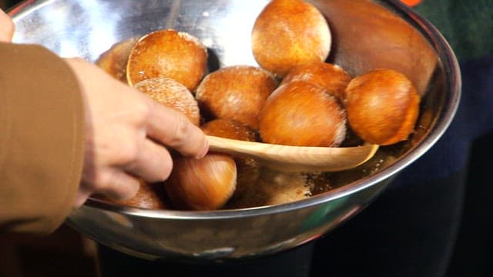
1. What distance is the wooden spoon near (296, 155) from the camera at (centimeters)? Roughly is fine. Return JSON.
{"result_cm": 55}
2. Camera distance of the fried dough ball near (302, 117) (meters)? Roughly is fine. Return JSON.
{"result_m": 0.57}
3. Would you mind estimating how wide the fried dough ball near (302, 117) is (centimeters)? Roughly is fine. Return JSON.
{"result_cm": 5}
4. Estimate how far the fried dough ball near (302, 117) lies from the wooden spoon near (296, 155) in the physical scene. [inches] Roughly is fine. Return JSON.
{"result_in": 1}
